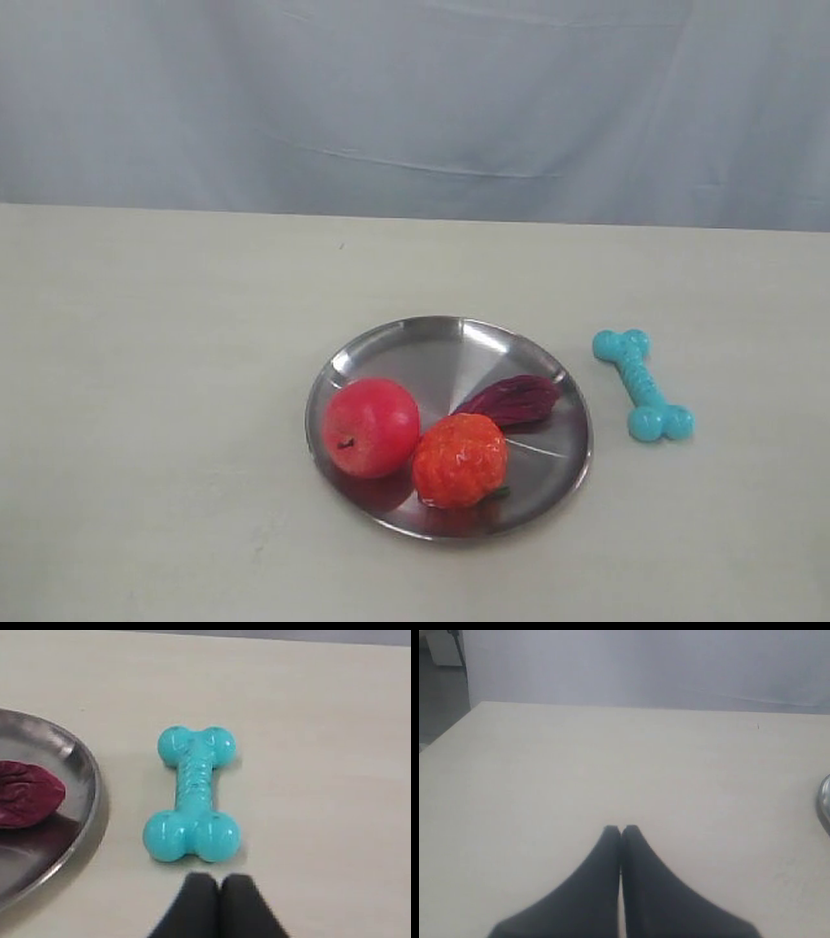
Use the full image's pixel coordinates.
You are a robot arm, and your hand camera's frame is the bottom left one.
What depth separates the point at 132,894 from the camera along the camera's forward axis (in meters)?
0.37

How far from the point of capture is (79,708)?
21.72 inches

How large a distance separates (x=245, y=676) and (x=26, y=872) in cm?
32.2

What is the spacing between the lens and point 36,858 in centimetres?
38.3

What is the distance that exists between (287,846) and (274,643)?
0.34 metres

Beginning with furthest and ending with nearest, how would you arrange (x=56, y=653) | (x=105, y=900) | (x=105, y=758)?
(x=56, y=653)
(x=105, y=758)
(x=105, y=900)

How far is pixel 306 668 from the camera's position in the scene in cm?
62.5

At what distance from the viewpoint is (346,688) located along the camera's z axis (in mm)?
590

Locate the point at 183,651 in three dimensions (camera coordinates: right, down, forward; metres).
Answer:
(-0.024, -0.144, 0.656)

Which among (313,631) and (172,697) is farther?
(313,631)

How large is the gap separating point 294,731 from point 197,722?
0.275 feet

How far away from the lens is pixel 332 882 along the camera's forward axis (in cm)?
37.5

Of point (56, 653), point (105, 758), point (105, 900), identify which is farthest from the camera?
point (56, 653)

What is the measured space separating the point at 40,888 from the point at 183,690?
0.27 metres

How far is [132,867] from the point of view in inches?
15.14

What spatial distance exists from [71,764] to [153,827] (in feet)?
0.38

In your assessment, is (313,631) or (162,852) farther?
(313,631)

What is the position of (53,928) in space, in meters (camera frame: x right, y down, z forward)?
(-0.085, 0.081, 0.344)

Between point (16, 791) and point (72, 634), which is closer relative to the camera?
point (16, 791)

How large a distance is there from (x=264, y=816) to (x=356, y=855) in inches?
2.69

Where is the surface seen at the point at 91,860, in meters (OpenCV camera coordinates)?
(-0.072, 0.049, 0.388)

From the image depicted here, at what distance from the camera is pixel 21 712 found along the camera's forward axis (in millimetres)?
544

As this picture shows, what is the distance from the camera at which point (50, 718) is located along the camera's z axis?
21.13 inches
